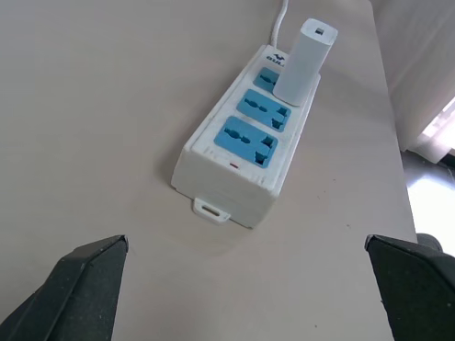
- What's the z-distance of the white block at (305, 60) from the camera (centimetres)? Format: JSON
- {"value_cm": 22.6}
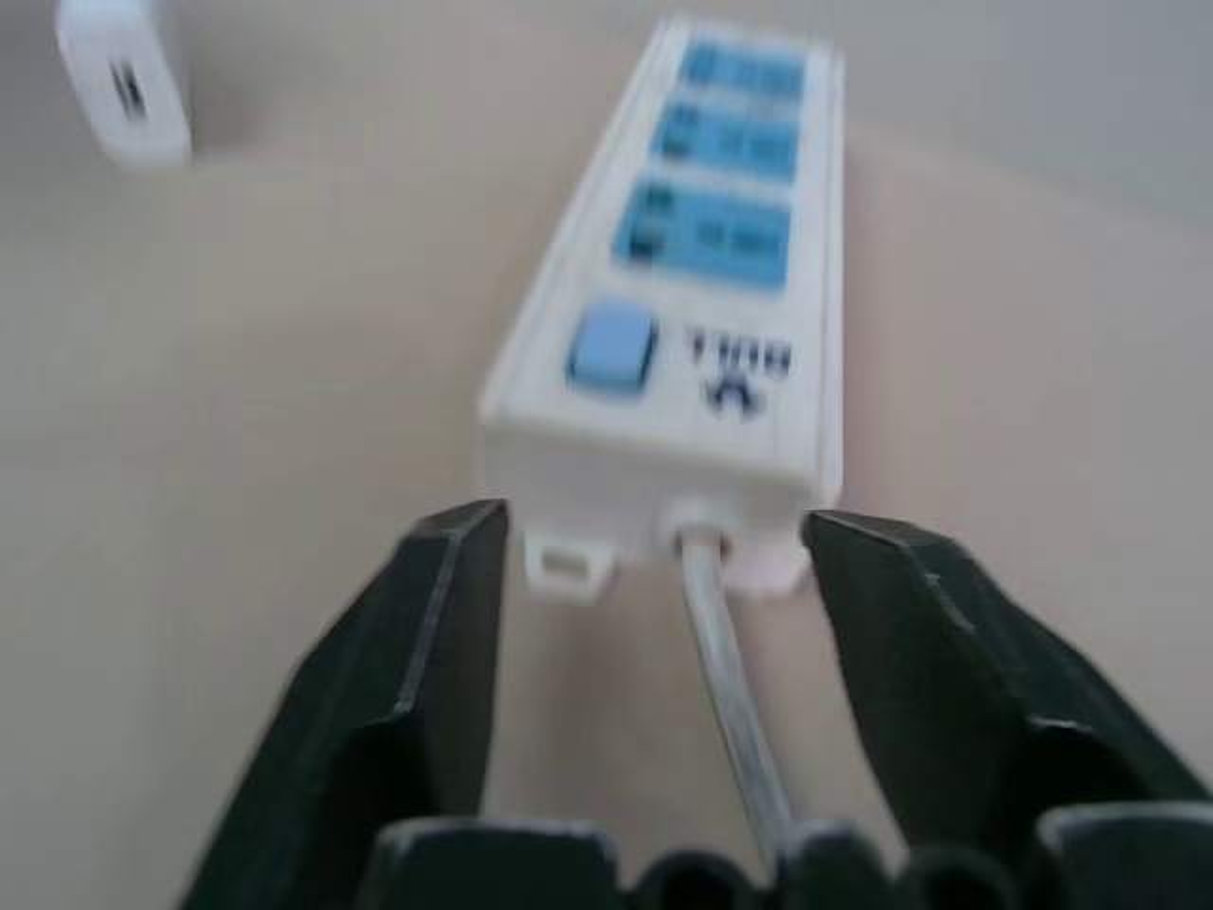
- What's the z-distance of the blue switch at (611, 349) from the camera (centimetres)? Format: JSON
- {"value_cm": 12.8}
